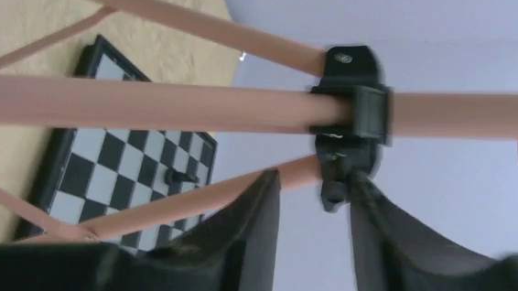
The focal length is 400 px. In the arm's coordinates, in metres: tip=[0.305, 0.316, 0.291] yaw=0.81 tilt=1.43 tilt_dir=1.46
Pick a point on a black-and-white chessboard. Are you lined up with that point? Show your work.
Black-and-white chessboard: at (103, 167)
Where the gripper would land if lowered vertically: (309, 197)
Gap right in the picture ≈ 0.214 m, after correcting for the viewing angle (in raw pixels, the point is left of the landing spot)
Gap up in the picture ≈ -0.061 m, after correcting for the viewing angle (in raw pixels, the point is above the landing spot)
Picture right, in the arm's axes = (cos(yaw), sin(yaw)) = (cos(0.81), sin(0.81)) = (0.689, 0.724)
Picture up, in the arm's axes = (-sin(yaw), cos(yaw)) = (-0.724, 0.689)
Move = gap right × picture right + gap up × picture up = 0.214 × (0.689, 0.724) + (-0.061) × (-0.724, 0.689) = (0.192, 0.113) m
Target = tip + move = (0.305, 0.316) + (0.192, 0.113) = (0.497, 0.429) m
Length of the move = √(0.192² + 0.113²) = 0.223 m
Lined up (within 0.02 m)? 0.223 ≥ 0.02, so no
